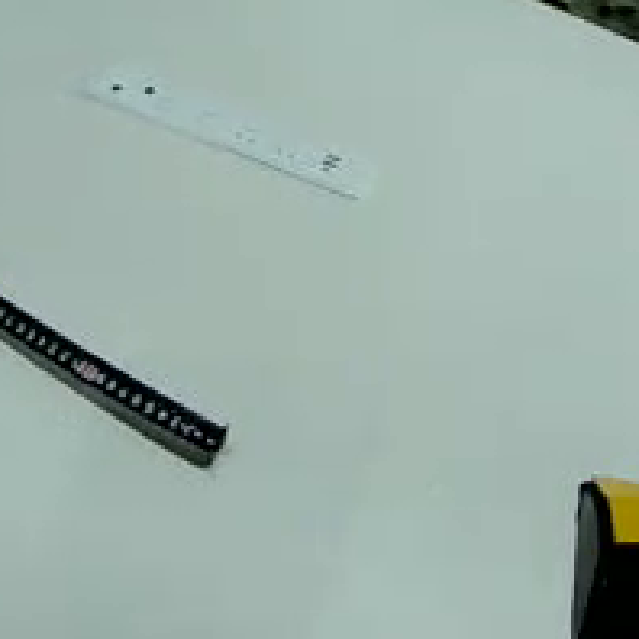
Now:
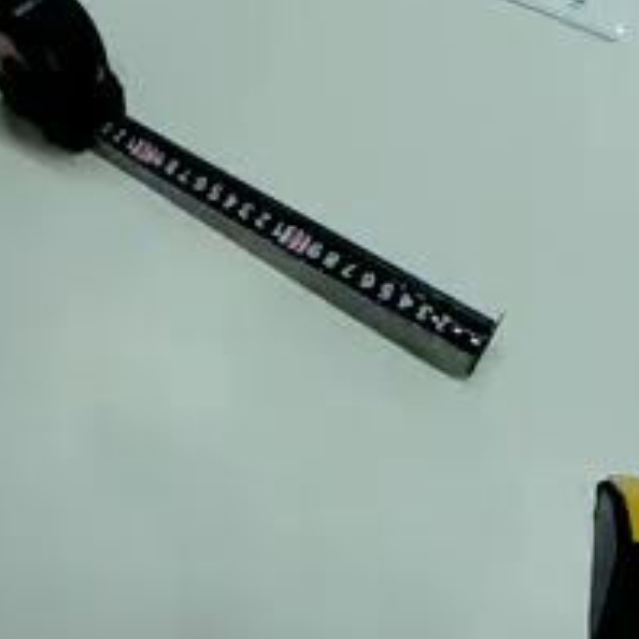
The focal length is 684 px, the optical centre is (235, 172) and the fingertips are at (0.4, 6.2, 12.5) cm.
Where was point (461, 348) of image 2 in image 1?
[201, 447]
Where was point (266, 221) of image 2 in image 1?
[67, 356]
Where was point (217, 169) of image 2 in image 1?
[32, 317]
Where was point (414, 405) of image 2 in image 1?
[176, 488]
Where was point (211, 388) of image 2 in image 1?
[31, 475]
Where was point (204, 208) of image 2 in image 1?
[24, 346]
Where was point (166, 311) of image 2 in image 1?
out of view
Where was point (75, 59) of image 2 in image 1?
out of view
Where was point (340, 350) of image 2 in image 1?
[121, 450]
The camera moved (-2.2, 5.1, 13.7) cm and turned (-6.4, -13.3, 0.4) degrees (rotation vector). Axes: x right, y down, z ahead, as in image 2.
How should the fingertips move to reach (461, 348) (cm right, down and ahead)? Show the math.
Same point in image 1: (201, 447)
Lens distortion: too large to triangulate
Estimated depth ~ 27.2 cm
Right of the camera ~ 9.6 cm
Down from the camera ~ 7.5 cm
Offset = (right, down, depth) - fingertips = (9.6, 7.5, 27.2) - (0.4, 6.2, 12.5) = (9.2, 1.3, 14.7) cm
Between the fingers? no
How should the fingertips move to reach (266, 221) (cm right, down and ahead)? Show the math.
Same point in image 1: (67, 356)
Lens distortion: too large to triangulate
Estimated depth ~ 32.9 cm
Right of the camera = (x - centre x) * depth / focal length = (266 - 235) * 32.9 / 684 = 1.5 cm
Down from the camera = (y - centre y) * depth / focal length = (221 - 172) * 32.9 / 684 = 2.4 cm
Offset = (right, down, depth) - fingertips = (1.5, 2.4, 32.9) - (0.4, 6.2, 12.5) = (1.1, -3.8, 20.4) cm
Between the fingers? no
